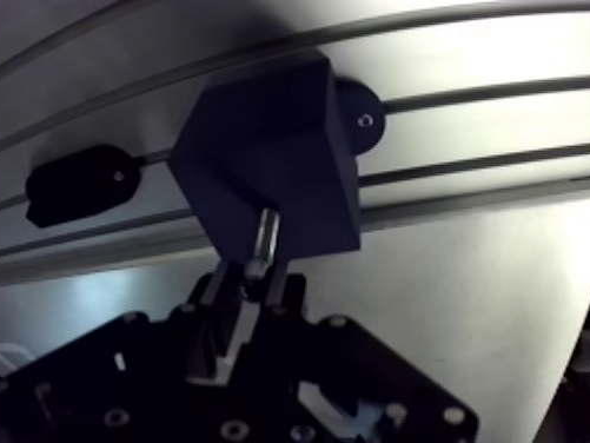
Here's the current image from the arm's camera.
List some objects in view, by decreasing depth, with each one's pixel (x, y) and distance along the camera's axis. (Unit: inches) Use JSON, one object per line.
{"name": "black plastic part", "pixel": [94, 180], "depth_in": 10.6}
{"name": "black plastic part", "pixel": [363, 117], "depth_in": 9.4}
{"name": "black plastic part", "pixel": [277, 140], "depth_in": 7.2}

